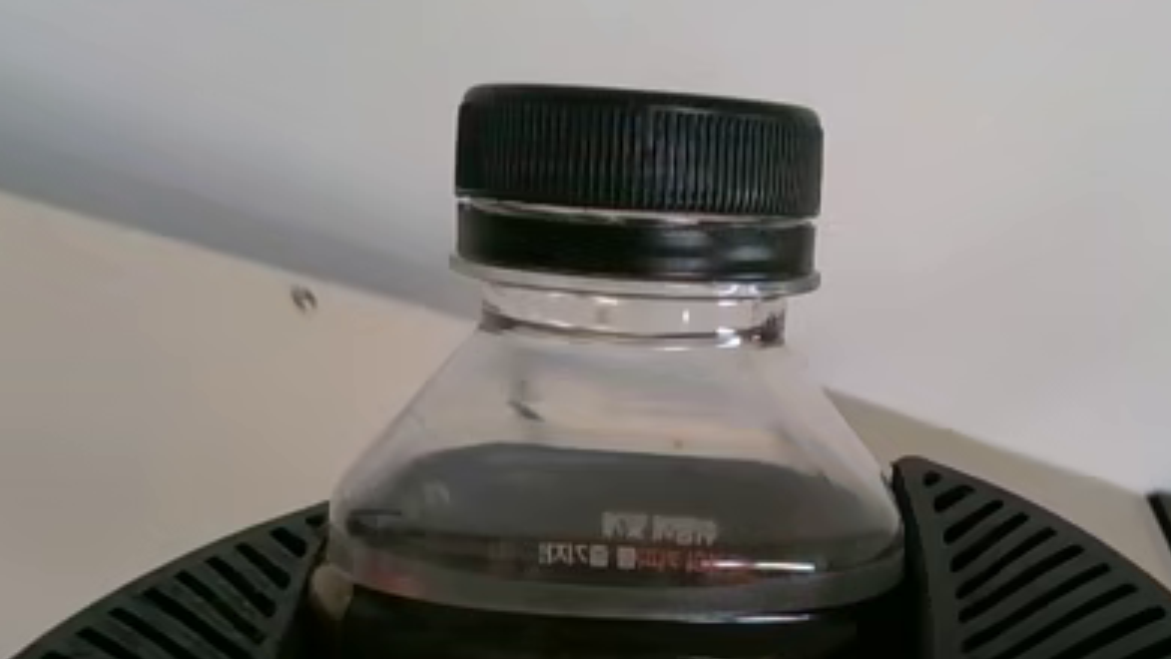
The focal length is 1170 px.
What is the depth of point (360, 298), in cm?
67.5
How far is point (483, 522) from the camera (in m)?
0.098
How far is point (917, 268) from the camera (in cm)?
89.6
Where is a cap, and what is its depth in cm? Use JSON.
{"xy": [630, 163], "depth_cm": 10.1}
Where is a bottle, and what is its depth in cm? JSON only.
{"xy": [609, 618], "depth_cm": 9.4}
